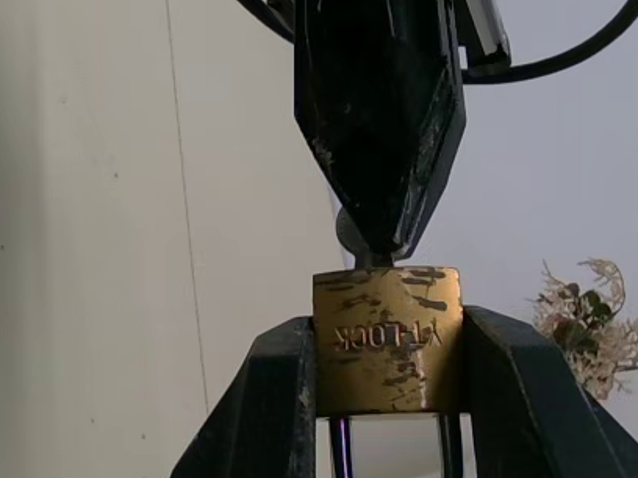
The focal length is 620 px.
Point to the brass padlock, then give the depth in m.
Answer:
[387, 339], 0.093 m

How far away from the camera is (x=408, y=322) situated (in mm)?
94

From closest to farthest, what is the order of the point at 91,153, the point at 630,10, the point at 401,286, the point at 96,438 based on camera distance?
the point at 401,286, the point at 630,10, the point at 96,438, the point at 91,153

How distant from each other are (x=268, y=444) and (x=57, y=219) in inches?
9.48

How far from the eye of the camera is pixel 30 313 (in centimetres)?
24.3

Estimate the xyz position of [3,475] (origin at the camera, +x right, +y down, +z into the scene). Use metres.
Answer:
(-0.107, 0.080, 0.204)

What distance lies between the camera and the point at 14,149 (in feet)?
0.880

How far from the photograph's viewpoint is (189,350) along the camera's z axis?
34.5cm

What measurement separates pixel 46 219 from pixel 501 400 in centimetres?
24.2

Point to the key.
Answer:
(354, 231)

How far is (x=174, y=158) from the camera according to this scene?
1.304 ft

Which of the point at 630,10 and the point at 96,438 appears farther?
the point at 96,438

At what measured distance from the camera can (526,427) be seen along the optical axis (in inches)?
2.67

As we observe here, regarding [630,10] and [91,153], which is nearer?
[630,10]

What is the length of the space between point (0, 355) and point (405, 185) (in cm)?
18.3

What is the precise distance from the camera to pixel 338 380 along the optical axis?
0.092 meters

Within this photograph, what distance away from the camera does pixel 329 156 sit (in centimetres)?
10.9

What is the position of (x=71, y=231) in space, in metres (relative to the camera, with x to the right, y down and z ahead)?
(-0.114, -0.003, 0.285)

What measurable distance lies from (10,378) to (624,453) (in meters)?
0.217
